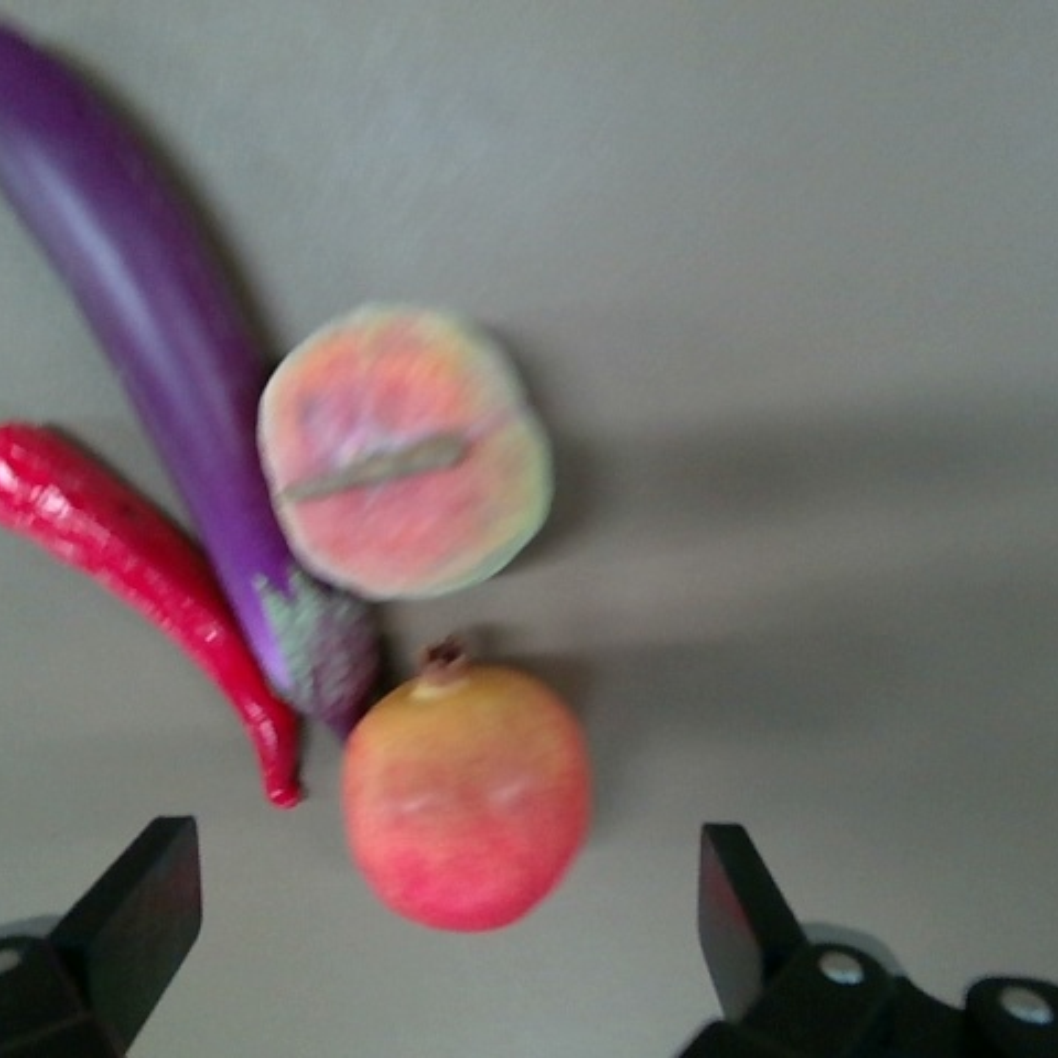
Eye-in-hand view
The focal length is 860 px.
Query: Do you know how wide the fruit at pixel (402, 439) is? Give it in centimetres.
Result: 7.0 centimetres
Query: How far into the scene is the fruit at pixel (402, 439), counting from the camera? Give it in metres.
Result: 0.209 metres
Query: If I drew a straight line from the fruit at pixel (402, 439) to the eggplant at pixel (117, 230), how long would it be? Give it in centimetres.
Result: 10.3 centimetres
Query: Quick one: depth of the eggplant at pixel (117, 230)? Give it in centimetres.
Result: 23.1 centimetres
